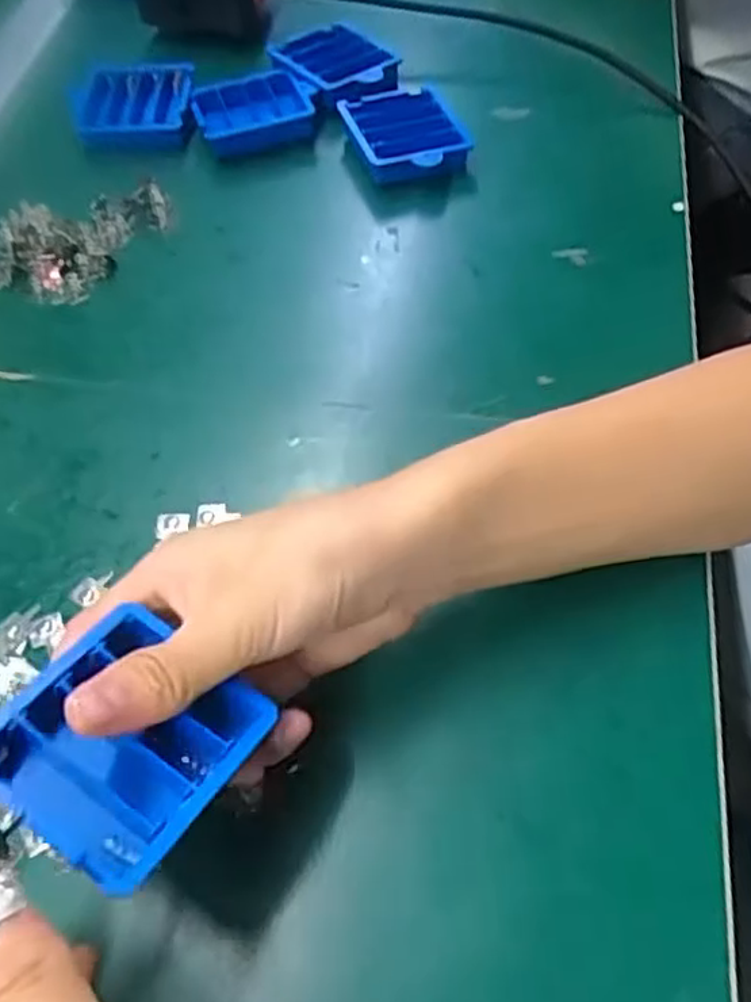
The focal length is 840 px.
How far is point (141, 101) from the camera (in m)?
0.553
